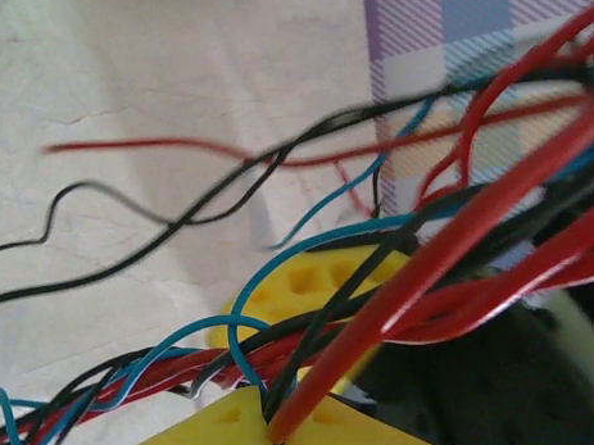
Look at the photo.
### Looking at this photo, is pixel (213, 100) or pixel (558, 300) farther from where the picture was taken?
pixel (213, 100)

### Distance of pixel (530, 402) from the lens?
about 13.2 cm

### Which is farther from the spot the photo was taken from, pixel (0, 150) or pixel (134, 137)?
pixel (134, 137)

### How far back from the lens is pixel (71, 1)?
about 30.5 cm

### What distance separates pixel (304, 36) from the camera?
about 53.4 cm

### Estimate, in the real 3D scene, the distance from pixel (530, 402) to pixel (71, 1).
about 32.2 cm

